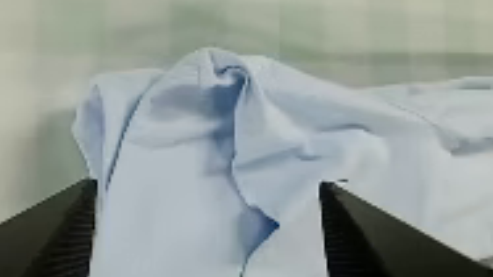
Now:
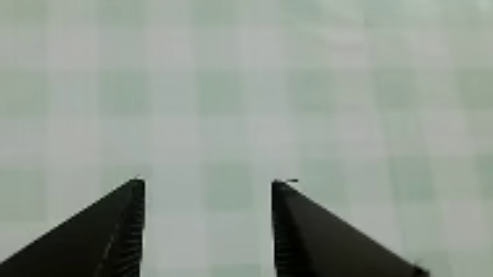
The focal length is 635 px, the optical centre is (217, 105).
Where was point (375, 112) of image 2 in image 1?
[275, 62]
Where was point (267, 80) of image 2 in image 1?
[140, 6]
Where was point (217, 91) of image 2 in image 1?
[66, 16]
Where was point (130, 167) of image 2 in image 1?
out of view
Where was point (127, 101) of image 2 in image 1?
out of view
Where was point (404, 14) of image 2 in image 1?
out of view
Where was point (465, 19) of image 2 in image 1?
out of view
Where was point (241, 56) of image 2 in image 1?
out of view
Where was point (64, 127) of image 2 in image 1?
out of view
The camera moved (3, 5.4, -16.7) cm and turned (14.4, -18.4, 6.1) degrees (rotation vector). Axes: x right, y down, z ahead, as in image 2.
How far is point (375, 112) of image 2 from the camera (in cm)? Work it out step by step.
Match in image 1: (275, 62)
Lens distortion: small
Corrected for the turn = (275, 62) rotated by (-14.4, 18.4, -6.1) degrees = (501, 209)
Shift in x = 501 - 375 = 126 px
Pixels from centre = 501 - 217 = 284 px
Depth = (focal length * move right - pixels from centre * move ahead) / shift = (635 * 3 - 284 * (-16.7)) / 126 = (1905 - (-4742.8)) / 126 = 6647.8 / 126 = 52.8 cm
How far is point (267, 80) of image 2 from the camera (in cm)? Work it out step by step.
Match in image 1: (140, 6)
Lens distortion: small
Corrected for the turn = (140, 6) rotated by (-14.4, 18.4, -6.1) degrees = (345, 165)
Shift in y = 165 - 80 = 85 px
Pixels from centre = 165 - 105 = 60 px
Depth = (focal length * move down - pixels from centre * move ahead) / shift = (635 * 5.4 - 60 * (-16.7)) / 85 = (3429 - (-1002)) / 85 = 4431 / 85 = 52.1 cm
